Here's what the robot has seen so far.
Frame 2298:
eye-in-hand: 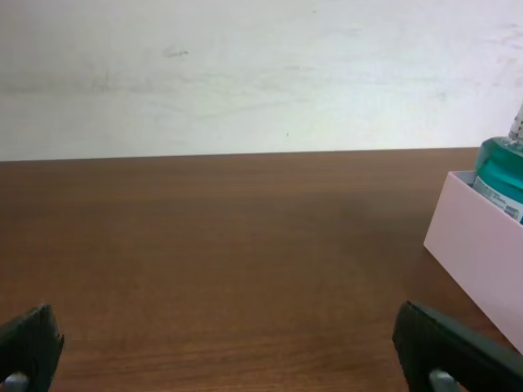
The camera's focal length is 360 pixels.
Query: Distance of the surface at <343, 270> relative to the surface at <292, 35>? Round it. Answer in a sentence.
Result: The distance is about 0.37 m.
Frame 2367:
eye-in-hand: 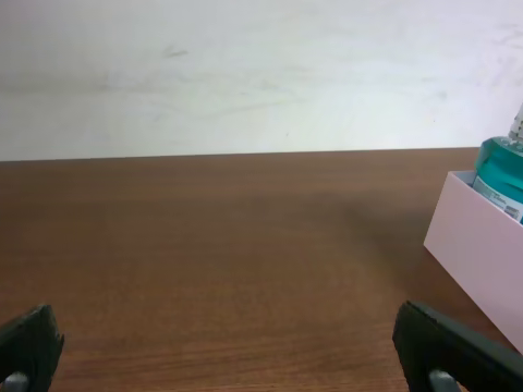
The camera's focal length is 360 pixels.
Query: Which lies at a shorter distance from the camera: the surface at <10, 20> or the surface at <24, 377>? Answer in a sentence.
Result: The surface at <24, 377> is closer to the camera.
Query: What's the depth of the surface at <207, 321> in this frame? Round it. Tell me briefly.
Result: Roughly 0.31 m from the viewpoint.
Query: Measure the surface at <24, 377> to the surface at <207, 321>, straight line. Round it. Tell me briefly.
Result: roughly 0.24 m
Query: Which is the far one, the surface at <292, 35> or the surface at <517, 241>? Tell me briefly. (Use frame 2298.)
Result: The surface at <292, 35>, by depth.
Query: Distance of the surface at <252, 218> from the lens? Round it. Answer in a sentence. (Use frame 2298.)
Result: The surface at <252, 218> sits about 0.45 m away.
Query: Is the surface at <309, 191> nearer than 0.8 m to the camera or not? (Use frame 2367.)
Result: Yes.
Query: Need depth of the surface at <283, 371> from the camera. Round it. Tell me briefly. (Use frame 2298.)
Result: About 0.27 m.
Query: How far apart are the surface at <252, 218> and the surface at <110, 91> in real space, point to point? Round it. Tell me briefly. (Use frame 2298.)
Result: About 0.32 m.
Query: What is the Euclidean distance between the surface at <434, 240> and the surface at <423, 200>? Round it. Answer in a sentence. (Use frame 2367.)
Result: That's roughly 0.12 m.
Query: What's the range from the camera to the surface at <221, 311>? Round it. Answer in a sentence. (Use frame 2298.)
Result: It's about 0.32 m away.
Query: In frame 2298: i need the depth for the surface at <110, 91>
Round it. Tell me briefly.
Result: About 0.55 m.
